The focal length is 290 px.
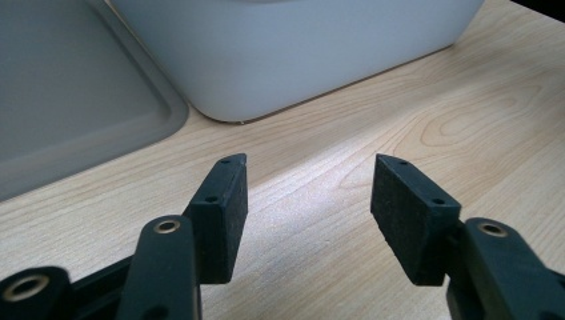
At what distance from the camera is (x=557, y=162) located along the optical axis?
20.0cm

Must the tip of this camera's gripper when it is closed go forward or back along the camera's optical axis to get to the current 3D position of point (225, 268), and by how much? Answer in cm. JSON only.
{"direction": "back", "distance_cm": 3.9}

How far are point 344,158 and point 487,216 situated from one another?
3.33 inches

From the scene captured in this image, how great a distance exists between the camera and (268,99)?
174 millimetres

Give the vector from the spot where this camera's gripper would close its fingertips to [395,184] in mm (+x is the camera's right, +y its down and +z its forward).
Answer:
(24, 0, -28)

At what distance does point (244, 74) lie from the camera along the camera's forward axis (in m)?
0.150

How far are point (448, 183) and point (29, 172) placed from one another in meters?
0.224

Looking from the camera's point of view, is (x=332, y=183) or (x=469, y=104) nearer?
(x=332, y=183)

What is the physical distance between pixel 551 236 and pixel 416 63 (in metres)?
0.173

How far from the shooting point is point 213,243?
7.2cm

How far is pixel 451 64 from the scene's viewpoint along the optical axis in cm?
27.5

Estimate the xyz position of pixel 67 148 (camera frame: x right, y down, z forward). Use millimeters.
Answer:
(-113, -6, 150)

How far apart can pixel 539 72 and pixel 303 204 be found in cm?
30.6

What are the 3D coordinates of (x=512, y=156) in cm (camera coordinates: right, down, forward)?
(15.8, -0.3, 19.7)

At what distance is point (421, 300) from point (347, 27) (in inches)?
5.79

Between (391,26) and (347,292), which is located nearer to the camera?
(347,292)

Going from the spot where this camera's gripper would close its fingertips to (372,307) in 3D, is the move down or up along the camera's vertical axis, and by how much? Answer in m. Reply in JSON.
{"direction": "down", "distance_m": 0.054}

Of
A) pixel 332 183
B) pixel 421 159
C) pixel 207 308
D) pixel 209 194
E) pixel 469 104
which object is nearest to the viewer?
pixel 209 194

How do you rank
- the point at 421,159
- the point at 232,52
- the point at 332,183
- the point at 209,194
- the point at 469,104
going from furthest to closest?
the point at 469,104 → the point at 421,159 → the point at 332,183 → the point at 232,52 → the point at 209,194

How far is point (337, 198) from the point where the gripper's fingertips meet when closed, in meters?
0.048

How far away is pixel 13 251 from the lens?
116 millimetres

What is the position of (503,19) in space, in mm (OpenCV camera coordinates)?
(291, -187, 380)

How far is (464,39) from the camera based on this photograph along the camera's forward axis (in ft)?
1.048

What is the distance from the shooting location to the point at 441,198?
0.071 m

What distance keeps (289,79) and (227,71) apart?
0.042 metres

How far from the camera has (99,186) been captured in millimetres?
140

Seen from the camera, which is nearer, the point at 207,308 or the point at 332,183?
the point at 207,308
